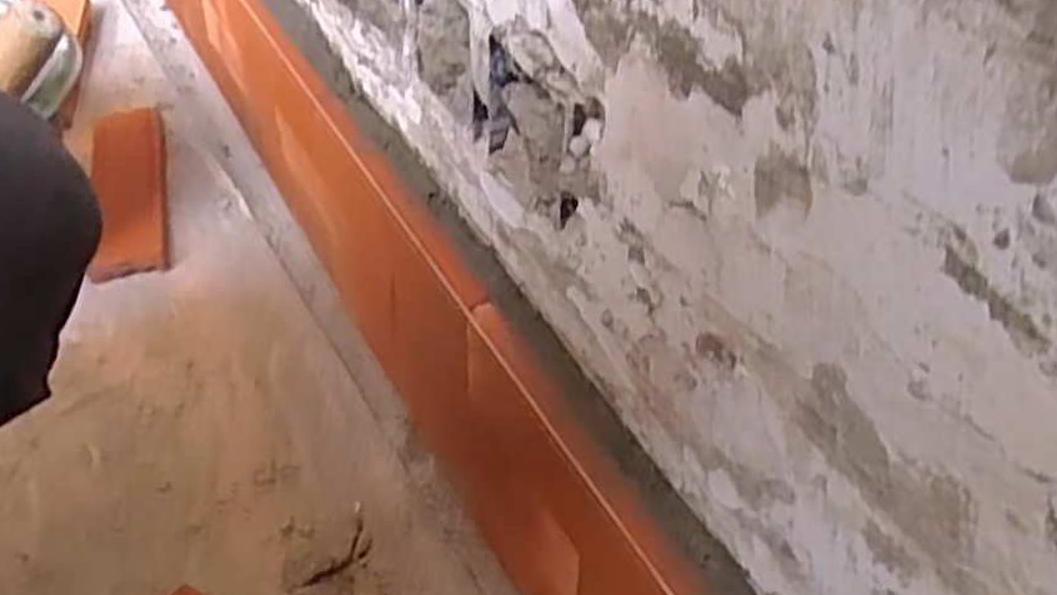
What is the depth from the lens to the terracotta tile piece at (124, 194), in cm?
79.8
